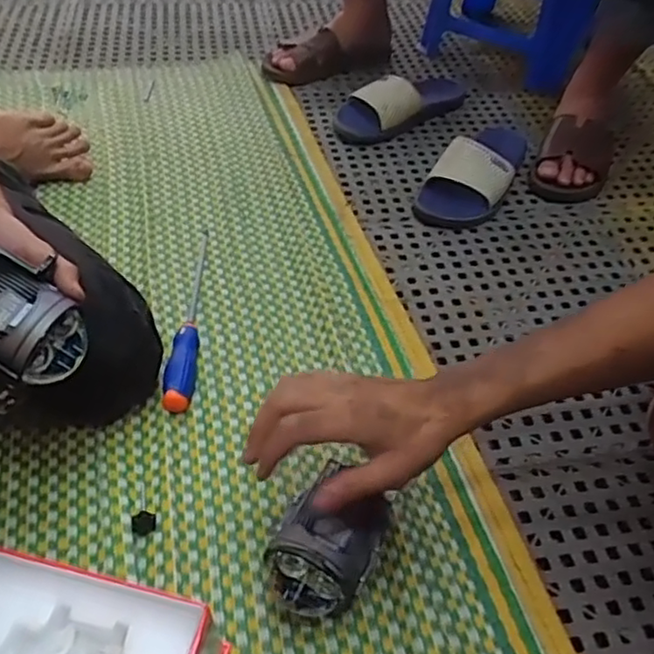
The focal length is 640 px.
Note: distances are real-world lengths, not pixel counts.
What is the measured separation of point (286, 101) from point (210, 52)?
248mm

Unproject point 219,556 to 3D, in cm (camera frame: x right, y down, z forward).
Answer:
(-9.2, 19.6, 54.9)

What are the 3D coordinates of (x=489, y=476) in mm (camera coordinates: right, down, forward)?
(155, 143, 614)

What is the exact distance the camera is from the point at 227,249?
822 millimetres

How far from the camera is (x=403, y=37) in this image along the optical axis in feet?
4.16

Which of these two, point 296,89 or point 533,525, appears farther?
point 296,89

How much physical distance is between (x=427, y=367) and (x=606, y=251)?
12.85 inches

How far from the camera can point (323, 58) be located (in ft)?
3.63

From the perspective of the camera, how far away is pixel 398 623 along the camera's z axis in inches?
20.20

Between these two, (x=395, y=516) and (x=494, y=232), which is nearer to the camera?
(x=395, y=516)

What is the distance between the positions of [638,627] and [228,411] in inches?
16.23

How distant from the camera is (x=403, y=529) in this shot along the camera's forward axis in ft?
1.84

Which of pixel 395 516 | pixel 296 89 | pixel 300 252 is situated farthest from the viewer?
pixel 296 89

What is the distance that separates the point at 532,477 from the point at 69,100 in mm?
904

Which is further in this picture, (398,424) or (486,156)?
(486,156)

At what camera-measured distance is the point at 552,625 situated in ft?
1.73

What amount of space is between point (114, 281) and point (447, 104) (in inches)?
26.63

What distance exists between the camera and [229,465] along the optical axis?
0.61 m

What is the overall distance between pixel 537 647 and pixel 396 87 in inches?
30.93

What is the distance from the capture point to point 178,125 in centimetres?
101.0

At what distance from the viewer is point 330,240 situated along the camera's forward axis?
0.83 metres

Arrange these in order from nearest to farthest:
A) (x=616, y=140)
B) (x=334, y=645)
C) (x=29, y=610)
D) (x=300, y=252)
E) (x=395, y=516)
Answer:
(x=29, y=610), (x=334, y=645), (x=395, y=516), (x=300, y=252), (x=616, y=140)

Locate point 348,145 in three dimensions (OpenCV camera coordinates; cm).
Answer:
(3.3, -27.7, 98.2)
